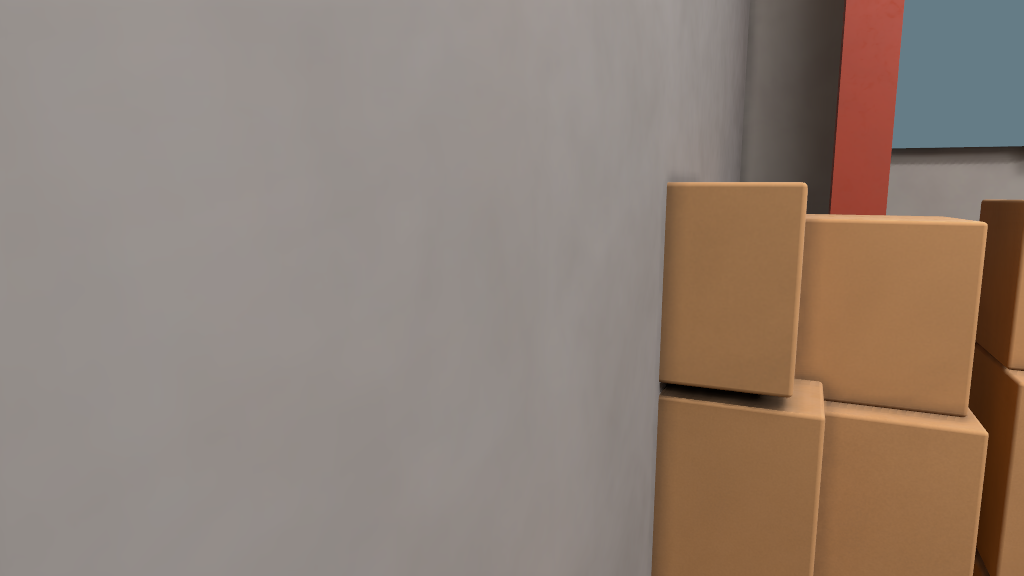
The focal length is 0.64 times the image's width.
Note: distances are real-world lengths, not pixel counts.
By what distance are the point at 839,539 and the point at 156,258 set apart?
170.1 centimetres

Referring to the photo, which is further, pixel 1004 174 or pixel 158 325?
pixel 1004 174

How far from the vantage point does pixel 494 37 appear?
632mm

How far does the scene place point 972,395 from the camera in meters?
2.07

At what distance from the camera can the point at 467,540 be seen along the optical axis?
64.9cm

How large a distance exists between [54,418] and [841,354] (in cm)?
166.6

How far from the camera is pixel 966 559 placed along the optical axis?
148.2cm

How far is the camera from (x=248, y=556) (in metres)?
0.38

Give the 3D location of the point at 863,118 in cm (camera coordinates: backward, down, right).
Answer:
(-236.5, -60.4, 125.3)

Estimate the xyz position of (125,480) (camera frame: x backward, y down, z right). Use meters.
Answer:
(-0.310, 0.090, -0.181)

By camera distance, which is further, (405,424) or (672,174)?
(672,174)

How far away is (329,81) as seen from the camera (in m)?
0.42

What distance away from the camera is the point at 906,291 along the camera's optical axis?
1.54 metres

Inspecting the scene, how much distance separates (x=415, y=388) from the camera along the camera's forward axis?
21.32 inches

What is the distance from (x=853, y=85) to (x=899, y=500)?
1.51 metres

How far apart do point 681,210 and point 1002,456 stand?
1138 millimetres

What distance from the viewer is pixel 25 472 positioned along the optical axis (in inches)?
10.60

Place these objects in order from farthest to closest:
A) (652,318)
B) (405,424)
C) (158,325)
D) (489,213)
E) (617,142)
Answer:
1. (652,318)
2. (617,142)
3. (489,213)
4. (405,424)
5. (158,325)

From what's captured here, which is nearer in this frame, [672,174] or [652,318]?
[652,318]

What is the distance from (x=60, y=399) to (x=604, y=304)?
836 mm

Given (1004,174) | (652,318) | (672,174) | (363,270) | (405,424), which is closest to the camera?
(363,270)

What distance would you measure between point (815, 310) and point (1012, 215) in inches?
27.50

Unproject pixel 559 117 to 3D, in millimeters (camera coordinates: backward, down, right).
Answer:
(-807, -207, 58)
